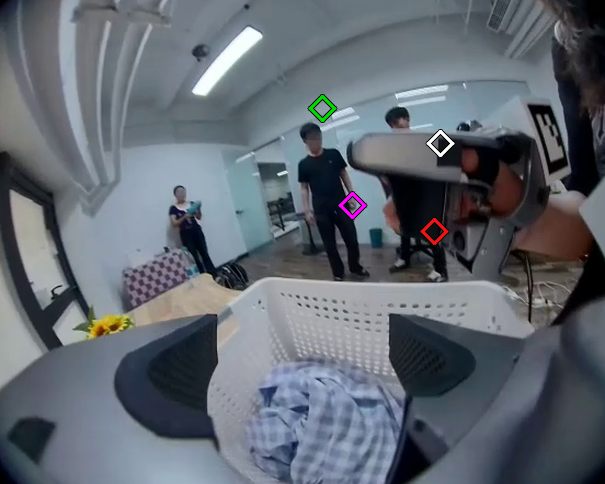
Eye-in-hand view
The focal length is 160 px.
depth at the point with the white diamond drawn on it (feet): 0.3
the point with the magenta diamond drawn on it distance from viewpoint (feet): 5.5
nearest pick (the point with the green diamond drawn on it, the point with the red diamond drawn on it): point with the red diamond drawn on it
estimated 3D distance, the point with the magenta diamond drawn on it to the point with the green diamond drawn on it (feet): 6.5
